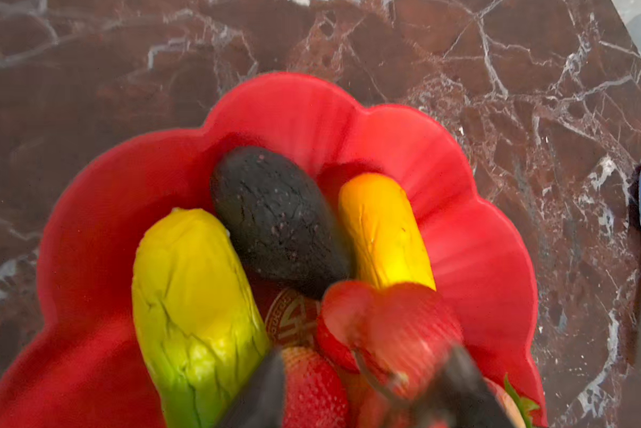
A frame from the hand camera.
alignment move for the red scalloped fruit bowl seen at (298, 95)? Report lengths in inches. Leave out the unit. Positive means right and up.
[-1.3, 1.2]

Along the approach direction, how far is the red scalloped fruit bowl seen at (298, 95) past the fingertips? Report lengths in inches. Leave out the unit.
5.0

